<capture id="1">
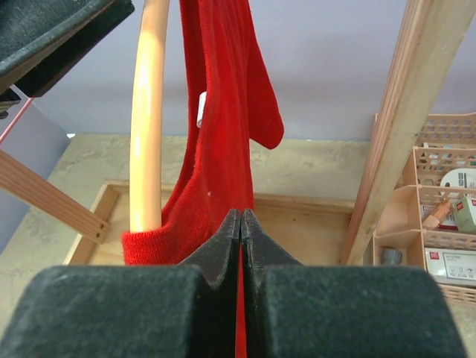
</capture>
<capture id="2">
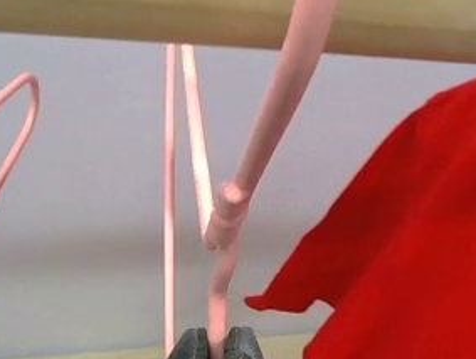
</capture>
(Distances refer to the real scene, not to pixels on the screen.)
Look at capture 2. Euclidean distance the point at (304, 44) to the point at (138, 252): 52.6 centimetres
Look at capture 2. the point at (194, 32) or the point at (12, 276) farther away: The point at (12, 276)
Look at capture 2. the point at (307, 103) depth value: 53.1 centimetres
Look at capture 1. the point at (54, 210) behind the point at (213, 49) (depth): 34.7 centimetres
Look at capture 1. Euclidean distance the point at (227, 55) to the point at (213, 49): 1.8 centimetres
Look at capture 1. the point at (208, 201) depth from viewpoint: 15.1 centimetres
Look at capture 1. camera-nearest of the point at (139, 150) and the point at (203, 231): The point at (139, 150)
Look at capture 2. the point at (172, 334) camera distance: 67.7 centimetres
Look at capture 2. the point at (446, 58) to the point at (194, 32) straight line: 4.0 centimetres
